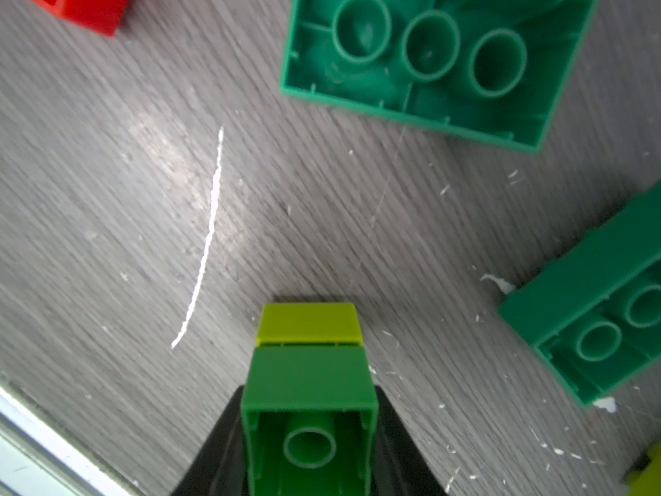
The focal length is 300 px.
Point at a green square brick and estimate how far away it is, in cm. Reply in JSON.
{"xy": [311, 403], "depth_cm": 7.2}
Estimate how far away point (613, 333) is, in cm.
9.1
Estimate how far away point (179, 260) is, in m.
0.105
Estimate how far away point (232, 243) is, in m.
0.104
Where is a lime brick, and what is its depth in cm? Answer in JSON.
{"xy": [308, 324], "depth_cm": 9.5}
